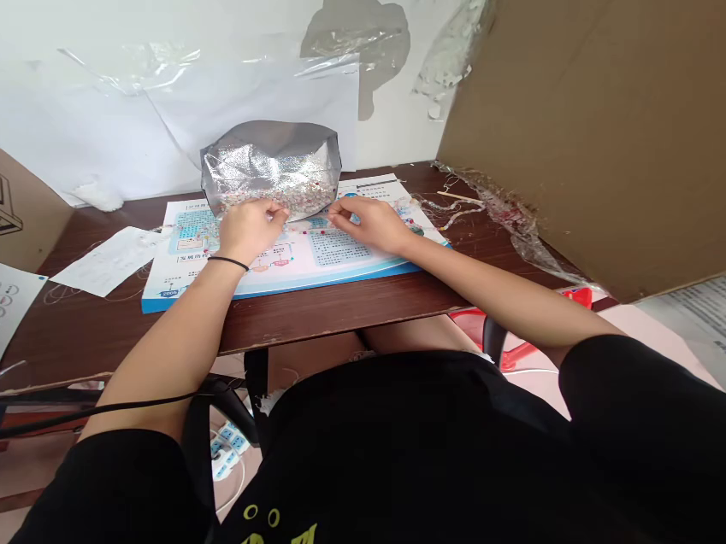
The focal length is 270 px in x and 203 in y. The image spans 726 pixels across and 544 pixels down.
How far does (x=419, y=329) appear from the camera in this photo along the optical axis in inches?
19.25

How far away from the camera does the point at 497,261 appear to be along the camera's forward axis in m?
0.39

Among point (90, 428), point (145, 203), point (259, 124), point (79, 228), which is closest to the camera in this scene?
point (90, 428)

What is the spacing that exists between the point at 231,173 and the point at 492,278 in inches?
16.66

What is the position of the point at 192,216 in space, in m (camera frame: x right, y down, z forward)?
(-0.288, -0.124, 0.428)

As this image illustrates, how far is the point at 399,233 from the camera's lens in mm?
328

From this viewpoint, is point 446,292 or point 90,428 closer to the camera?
point 90,428

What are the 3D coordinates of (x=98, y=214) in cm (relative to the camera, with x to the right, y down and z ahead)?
(-47.4, -13.6, 43.7)

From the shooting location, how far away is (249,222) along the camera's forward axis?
1.006ft

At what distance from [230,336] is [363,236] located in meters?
0.22

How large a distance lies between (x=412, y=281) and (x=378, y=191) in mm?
244

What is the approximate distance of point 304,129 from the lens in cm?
37.6

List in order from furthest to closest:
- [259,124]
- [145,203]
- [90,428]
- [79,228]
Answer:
[145,203]
[79,228]
[259,124]
[90,428]

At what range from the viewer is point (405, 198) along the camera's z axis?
46.9 cm

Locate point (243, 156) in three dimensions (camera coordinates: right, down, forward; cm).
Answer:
(-18.5, -23.8, 39.9)

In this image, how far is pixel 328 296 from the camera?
1.127ft

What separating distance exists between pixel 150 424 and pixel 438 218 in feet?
1.54

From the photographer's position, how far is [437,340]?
0.48 m

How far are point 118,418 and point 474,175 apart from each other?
61.3 cm

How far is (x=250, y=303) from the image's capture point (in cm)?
33.0

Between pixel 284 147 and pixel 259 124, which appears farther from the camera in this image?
pixel 284 147

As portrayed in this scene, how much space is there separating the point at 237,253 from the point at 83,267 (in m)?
0.27

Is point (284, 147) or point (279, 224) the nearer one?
point (279, 224)
